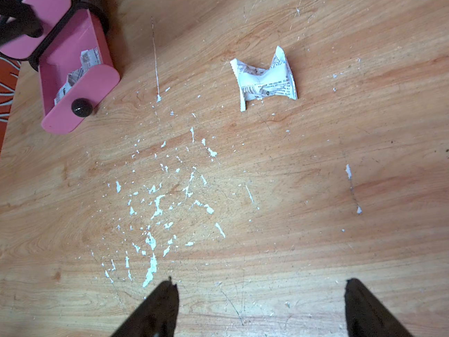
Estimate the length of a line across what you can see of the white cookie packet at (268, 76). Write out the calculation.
Real size ≈ 5.8 cm
Edge pixels: (238, 83), (291, 72)
Size in the image = √((291 - 238)² + (83 - 72)²) = 54 px
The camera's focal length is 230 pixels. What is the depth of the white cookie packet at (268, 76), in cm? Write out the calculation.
Distance = focal length · real size / size in the image = 230 · 5.8 / 54 = 24.7 cm
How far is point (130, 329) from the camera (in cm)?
6.8
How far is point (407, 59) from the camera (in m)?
0.217
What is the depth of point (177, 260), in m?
0.276
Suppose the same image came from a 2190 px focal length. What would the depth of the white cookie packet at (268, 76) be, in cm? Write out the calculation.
Distance = focal length · real size / size in the image = 2190 · 5.8 / 54 = 235.2 cm
